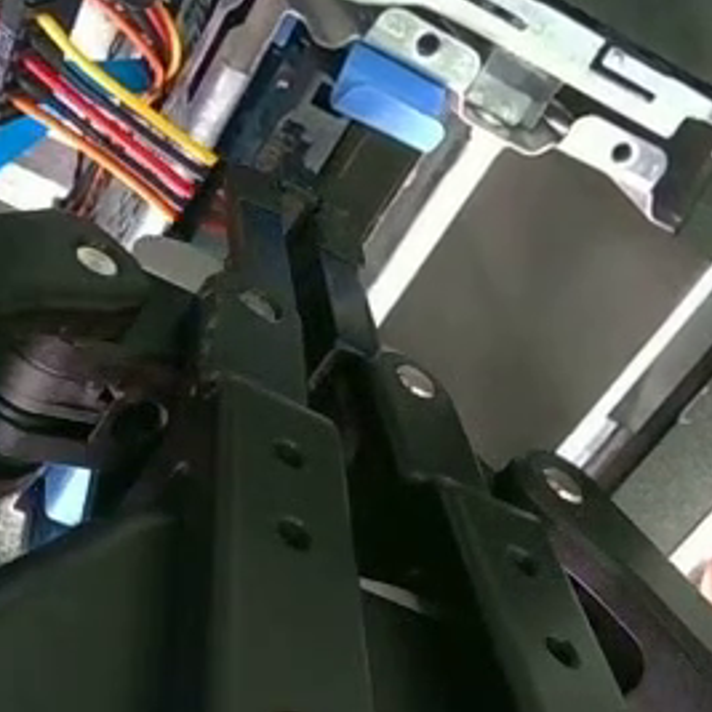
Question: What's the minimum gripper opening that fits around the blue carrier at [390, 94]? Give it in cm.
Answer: My estimate is 1.1cm.

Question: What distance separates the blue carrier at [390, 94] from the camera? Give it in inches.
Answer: 6.0in, roughly.

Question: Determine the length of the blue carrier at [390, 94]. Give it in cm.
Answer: About 1.7cm.

